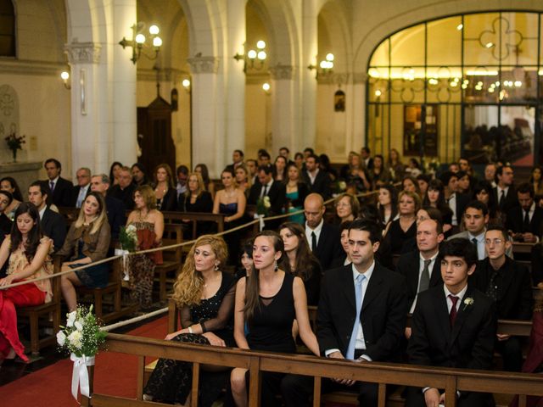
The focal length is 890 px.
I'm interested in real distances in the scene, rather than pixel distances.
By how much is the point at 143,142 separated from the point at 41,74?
428cm

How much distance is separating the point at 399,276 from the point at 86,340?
2.45m

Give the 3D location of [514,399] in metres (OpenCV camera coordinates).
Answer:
(1.68, 1.36, 6.12)

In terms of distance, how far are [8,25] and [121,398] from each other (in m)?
16.5

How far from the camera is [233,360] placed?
6.19 meters

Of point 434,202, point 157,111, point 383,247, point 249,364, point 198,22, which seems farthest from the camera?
point 157,111

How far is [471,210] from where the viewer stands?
962 cm

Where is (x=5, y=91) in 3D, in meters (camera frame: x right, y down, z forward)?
(-6.24, -2.64, 20.80)

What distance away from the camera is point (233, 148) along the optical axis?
2080 centimetres

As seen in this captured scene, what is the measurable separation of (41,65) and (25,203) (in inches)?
517

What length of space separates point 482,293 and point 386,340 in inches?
31.9

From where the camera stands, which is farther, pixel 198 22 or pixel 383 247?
pixel 198 22

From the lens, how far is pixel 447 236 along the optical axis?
11.4m

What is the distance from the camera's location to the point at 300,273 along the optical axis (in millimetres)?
8188

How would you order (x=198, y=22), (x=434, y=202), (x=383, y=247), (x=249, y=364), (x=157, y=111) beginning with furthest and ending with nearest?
(x=157, y=111) → (x=198, y=22) → (x=434, y=202) → (x=383, y=247) → (x=249, y=364)

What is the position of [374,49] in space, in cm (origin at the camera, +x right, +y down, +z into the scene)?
(344, -514, 2959)

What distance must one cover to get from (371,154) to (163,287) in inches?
738

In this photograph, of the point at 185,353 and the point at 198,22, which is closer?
the point at 185,353

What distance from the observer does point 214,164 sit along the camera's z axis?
20.5 m

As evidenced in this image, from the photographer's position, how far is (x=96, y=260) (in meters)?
10.7

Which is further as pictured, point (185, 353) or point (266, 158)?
point (266, 158)

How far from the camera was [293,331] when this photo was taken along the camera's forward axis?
298 inches

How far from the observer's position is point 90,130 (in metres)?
16.0
